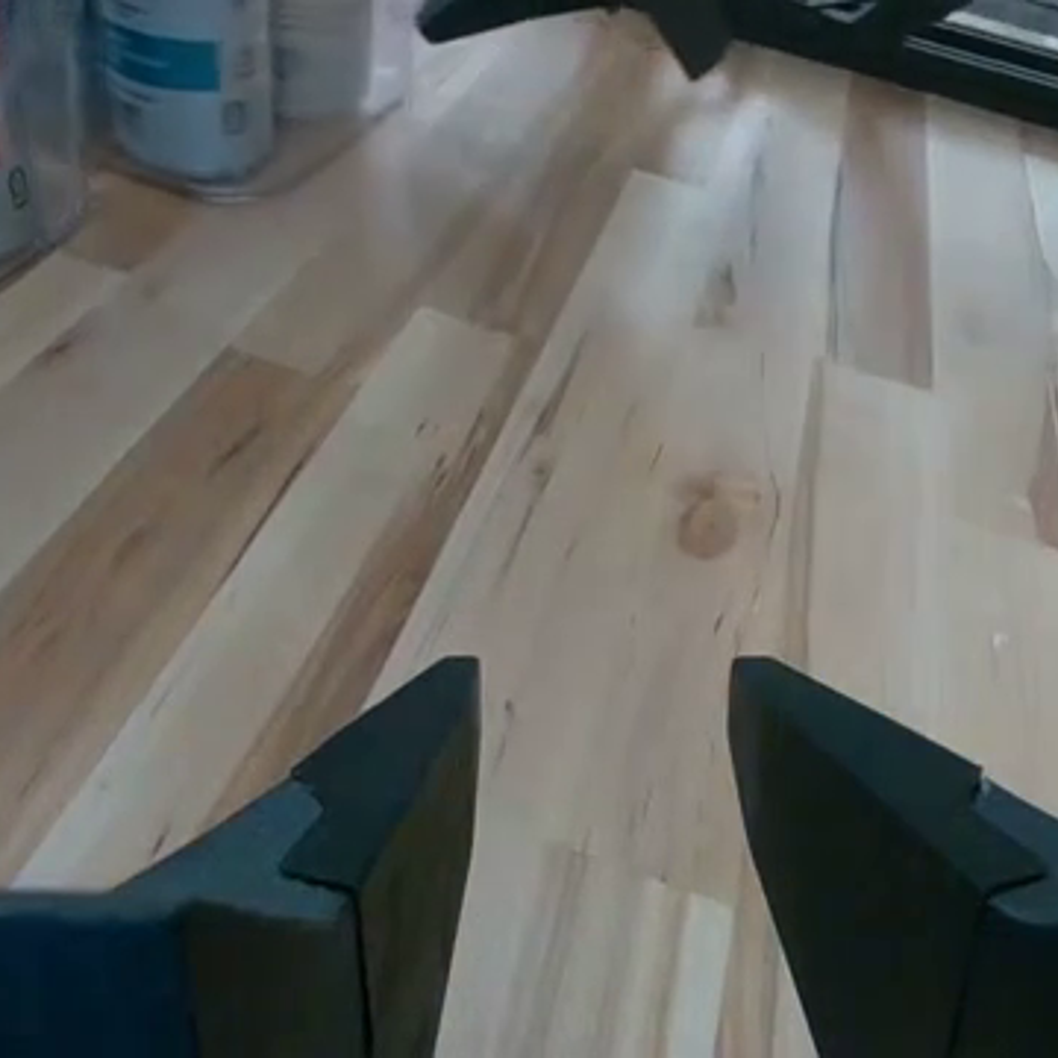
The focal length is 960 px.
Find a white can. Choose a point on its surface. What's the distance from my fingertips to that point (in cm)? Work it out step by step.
Where the fingertips would meet: pixel (621, 704), depth ≈ 11.0 cm
White can: pixel (204, 48), depth ≈ 31.7 cm
Ahead = object depth − fingertip depth = 31.7 − 11.0 = 20.7 cm
Right of the fingertips ≈ -12.0 cm
Down from the fingertips ≈ -18.3 cm
Total distance = √(ahead² + right² + down²) = √(20.7² + (-12.0)² + (-18.3)²) = 30.1 cm
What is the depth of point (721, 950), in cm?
19.0
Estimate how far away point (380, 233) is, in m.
0.35
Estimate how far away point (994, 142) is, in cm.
51.0
